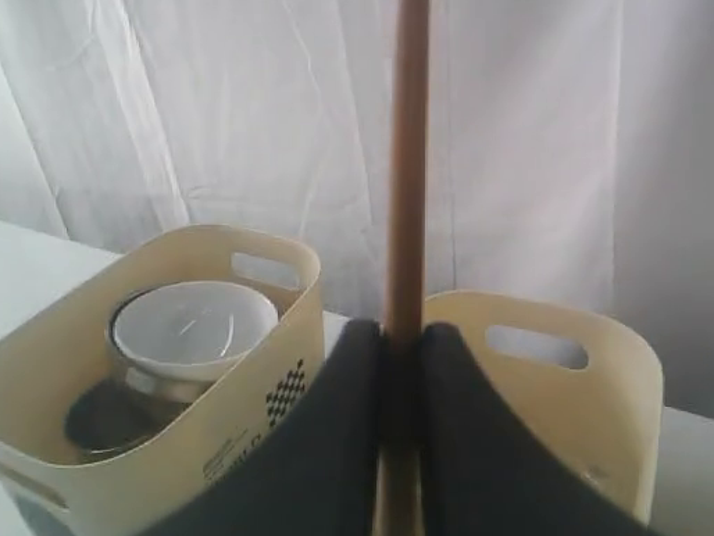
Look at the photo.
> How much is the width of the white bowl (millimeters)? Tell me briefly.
115 mm
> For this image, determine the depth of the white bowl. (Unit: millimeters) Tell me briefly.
It's roughly 542 mm from the lens.
